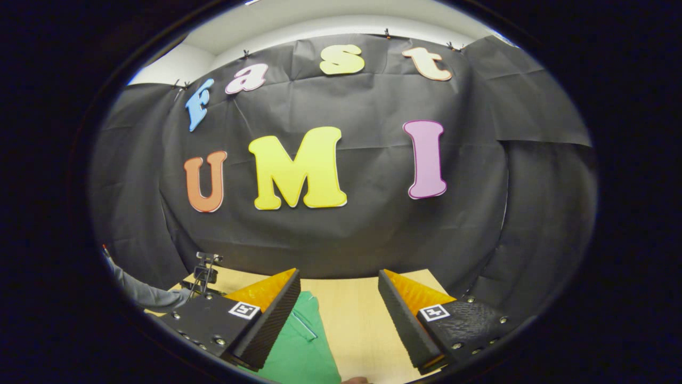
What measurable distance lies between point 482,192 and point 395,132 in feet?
1.506

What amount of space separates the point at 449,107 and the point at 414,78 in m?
0.206

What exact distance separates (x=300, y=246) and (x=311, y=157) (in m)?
0.371

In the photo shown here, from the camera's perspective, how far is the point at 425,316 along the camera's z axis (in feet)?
0.188

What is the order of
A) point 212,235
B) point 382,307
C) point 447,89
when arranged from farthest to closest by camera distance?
1. point 212,235
2. point 447,89
3. point 382,307

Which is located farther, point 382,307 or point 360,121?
point 360,121

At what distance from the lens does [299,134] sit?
0.564 m

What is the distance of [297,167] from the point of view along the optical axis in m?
0.569

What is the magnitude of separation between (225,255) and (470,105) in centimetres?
136.5

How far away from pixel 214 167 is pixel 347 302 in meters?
0.810

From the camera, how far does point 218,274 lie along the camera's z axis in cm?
57.8

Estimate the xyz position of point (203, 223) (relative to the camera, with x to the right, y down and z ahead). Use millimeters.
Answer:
(-658, 142, 600)

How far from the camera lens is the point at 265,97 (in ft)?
1.795

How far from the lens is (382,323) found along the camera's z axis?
0.358m

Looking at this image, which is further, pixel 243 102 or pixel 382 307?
pixel 243 102

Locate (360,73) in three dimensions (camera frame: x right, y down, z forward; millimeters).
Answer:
(76, -585, 533)

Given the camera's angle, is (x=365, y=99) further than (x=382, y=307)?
Yes

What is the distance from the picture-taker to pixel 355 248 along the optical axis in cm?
59.6

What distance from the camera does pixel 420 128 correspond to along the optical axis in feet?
1.689

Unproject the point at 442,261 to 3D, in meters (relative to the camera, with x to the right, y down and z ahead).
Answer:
(0.431, 0.313, 0.592)

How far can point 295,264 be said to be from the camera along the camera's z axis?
2.029 feet

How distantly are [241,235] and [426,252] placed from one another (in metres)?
0.764

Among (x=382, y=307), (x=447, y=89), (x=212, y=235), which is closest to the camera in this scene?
(x=382, y=307)
